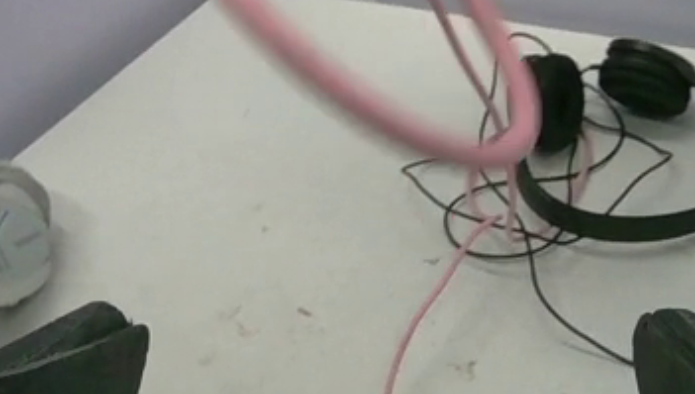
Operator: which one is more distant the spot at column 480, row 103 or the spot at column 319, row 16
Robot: The spot at column 319, row 16.
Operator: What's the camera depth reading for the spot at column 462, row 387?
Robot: 497 millimetres.
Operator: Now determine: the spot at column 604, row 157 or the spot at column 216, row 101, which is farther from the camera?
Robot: The spot at column 216, row 101.
